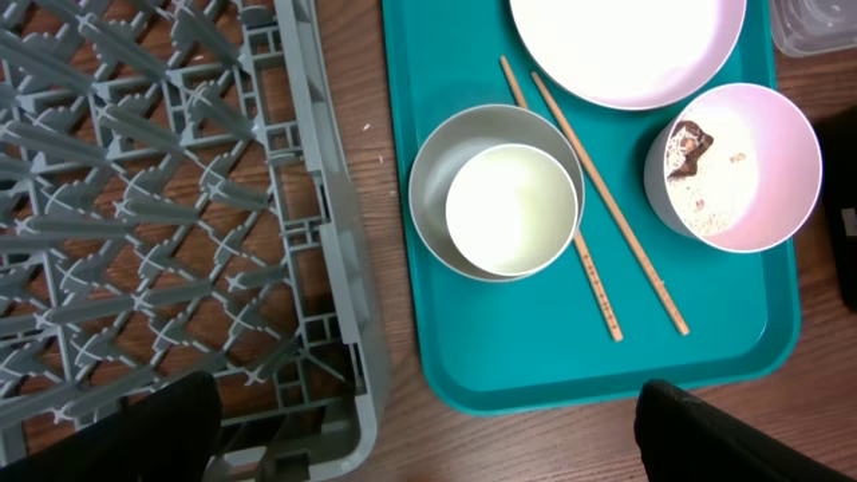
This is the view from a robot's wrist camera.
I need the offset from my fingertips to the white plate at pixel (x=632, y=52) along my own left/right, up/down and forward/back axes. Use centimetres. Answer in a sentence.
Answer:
You'd move 16.2 centimetres to the right, 5.7 centimetres up and 30.4 centimetres forward.
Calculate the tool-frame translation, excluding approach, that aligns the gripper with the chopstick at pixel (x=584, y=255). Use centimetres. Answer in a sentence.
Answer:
The in-plane displacement from the gripper axis to the chopstick at pixel (x=584, y=255) amounts to 12.2 centimetres to the right and 8.6 centimetres down.
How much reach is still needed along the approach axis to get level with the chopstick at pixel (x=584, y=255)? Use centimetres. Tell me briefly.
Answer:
Approximately 23.0 centimetres.
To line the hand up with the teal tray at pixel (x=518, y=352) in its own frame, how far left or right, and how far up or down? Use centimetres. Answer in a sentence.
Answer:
The alignment correction needed for the teal tray at pixel (x=518, y=352) in the gripper's own frame is 7.1 centimetres to the right and 15.6 centimetres down.
